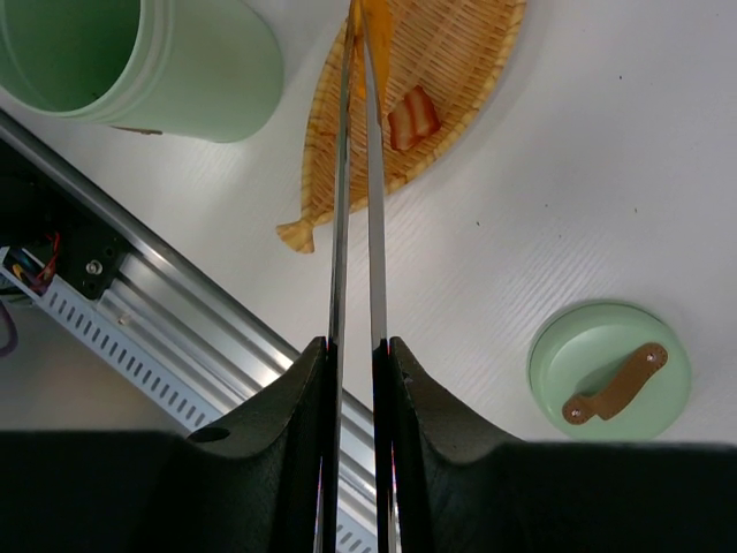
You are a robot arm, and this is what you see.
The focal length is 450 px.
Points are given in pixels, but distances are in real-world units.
range the spot at pixel 534,176 to the spot at pixel 516,336	0.121 m
depth at the spot at pixel 602,258	0.324 m
lens-to-spot at pixel 276,167 distance	0.363 m
the spot at pixel 504,313 depth from viewpoint	0.347 m
